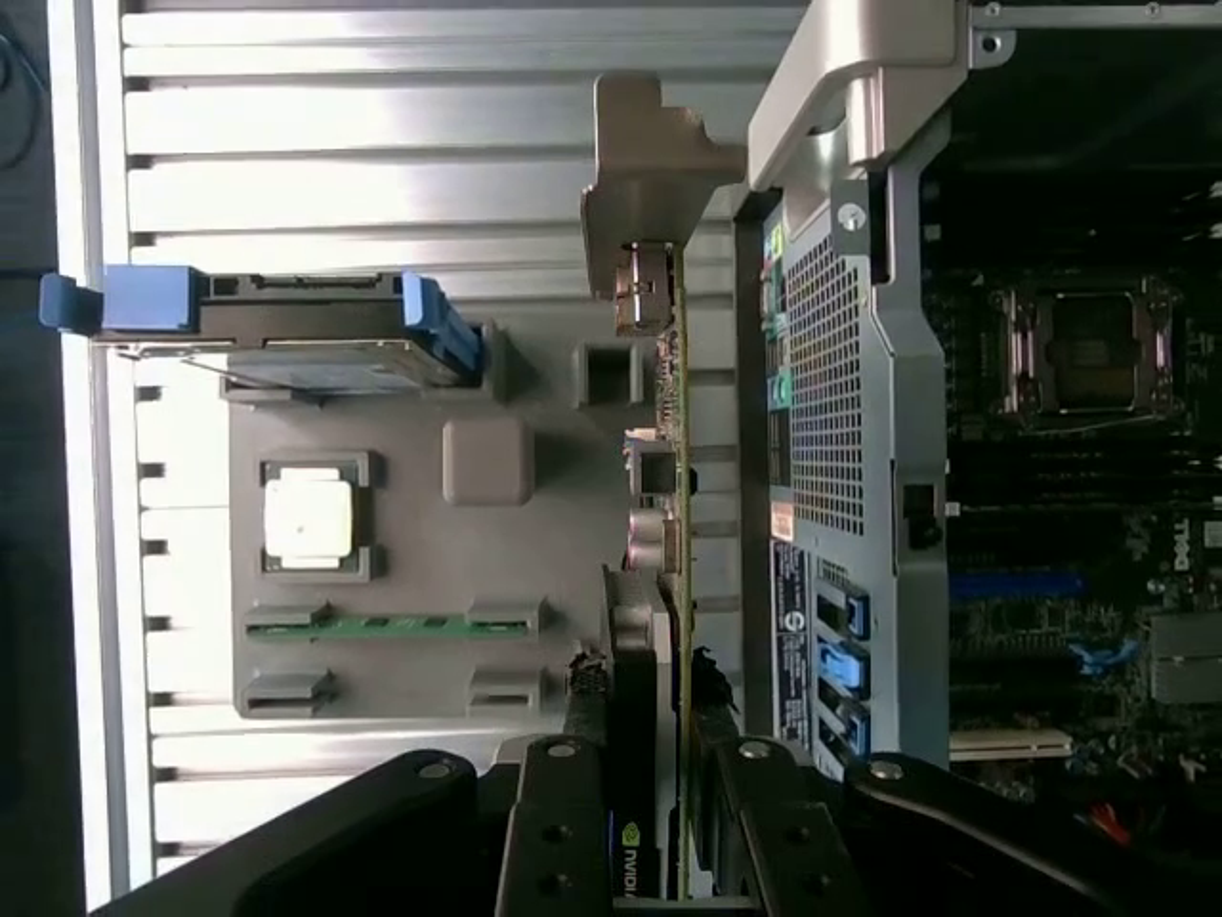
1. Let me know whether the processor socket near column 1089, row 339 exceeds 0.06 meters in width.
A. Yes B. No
A. Yes
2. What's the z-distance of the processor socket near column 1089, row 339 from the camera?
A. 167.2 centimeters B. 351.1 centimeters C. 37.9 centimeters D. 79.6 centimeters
C. 37.9 centimeters
